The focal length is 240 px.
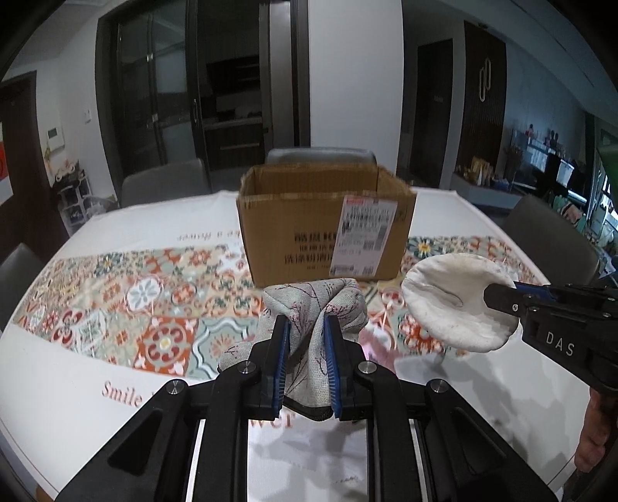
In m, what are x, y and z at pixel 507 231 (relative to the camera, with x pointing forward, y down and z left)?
(0.528, -0.095, -0.616)

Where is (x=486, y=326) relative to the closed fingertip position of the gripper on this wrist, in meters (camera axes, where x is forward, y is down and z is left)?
(0.007, 0.013, -0.137)

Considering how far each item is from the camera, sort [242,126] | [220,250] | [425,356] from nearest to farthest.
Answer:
[425,356] < [220,250] < [242,126]

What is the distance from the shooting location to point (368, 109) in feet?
3.930

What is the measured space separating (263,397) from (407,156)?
12.820ft

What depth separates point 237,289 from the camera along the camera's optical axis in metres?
0.366

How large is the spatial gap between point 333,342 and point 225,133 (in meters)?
3.544

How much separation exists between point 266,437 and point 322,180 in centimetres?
39.1

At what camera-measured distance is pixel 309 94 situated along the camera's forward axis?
1.141m

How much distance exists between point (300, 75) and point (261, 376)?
1.499 m

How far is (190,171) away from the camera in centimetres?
69.1

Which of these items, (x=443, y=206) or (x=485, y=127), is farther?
(x=485, y=127)

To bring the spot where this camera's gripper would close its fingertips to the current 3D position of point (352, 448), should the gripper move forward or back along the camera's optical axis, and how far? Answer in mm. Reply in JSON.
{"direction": "forward", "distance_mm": 51}

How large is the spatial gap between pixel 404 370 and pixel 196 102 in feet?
5.611

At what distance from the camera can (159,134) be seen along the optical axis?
128.1 cm

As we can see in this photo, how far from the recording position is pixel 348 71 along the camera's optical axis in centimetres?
104.4

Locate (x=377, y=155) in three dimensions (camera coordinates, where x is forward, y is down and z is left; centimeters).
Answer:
(139.4, -70.0, -46.9)

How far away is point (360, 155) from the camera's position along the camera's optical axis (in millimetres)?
691

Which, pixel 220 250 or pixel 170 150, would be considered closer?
pixel 220 250

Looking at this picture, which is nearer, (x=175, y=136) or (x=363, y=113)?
(x=363, y=113)

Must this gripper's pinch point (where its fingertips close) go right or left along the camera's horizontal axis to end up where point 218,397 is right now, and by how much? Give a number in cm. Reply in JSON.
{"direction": "left", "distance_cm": 2.5}

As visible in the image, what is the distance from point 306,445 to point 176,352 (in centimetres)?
20.4

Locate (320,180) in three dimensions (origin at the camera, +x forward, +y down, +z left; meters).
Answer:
(0.400, -0.145, -0.025)

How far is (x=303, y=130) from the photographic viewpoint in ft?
4.225

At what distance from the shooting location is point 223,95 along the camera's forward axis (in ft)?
8.963

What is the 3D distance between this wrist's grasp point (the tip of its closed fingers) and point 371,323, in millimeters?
205

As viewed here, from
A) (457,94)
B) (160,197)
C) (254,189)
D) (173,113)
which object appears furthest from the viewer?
(457,94)
